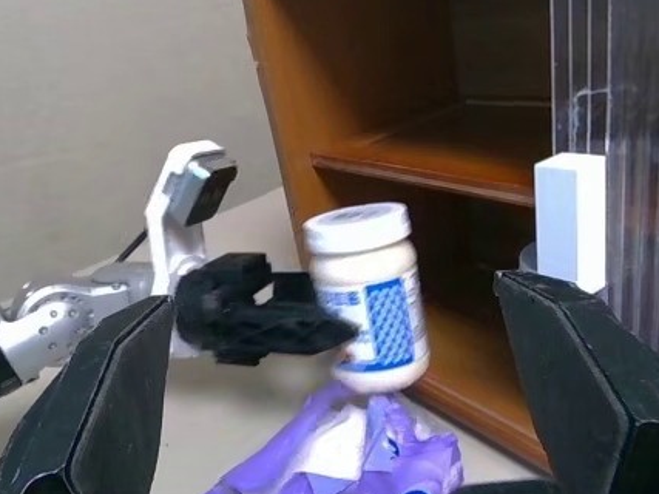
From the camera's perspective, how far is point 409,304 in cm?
30.4

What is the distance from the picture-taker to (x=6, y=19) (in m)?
0.684

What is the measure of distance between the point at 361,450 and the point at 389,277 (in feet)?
0.263

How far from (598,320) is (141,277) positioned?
294 mm

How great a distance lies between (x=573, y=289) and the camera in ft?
0.321

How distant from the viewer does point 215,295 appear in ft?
1.017

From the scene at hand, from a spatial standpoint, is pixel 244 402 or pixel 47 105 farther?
pixel 47 105

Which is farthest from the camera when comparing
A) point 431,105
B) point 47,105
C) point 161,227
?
point 47,105

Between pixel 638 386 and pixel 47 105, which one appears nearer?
pixel 638 386

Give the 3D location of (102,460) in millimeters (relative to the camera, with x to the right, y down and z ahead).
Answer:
(-28, 26, 72)

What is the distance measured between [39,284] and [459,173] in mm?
243

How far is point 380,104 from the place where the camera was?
43.1 centimetres

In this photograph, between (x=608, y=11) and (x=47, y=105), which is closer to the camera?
(x=608, y=11)

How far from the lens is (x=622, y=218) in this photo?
240 millimetres

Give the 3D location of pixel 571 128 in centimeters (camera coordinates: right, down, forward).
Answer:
(8.8, -4.3, 23.6)

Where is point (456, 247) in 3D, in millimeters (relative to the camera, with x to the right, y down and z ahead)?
(102, 1, 515)

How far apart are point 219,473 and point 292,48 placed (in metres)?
0.258

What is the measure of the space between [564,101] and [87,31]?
682 mm

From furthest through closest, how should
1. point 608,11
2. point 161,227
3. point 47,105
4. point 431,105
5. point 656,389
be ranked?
point 47,105, point 431,105, point 161,227, point 608,11, point 656,389

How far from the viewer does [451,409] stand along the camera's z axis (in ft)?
1.204

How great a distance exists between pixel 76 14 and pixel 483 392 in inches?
26.18

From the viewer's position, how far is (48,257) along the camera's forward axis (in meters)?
0.782

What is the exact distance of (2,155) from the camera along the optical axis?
0.718 m
